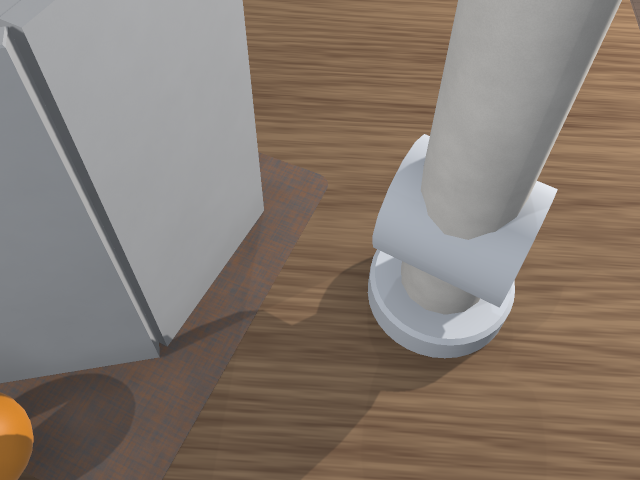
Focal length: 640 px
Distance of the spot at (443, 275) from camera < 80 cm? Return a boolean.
True

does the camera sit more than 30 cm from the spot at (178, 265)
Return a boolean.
True

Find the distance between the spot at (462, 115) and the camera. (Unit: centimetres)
35.5

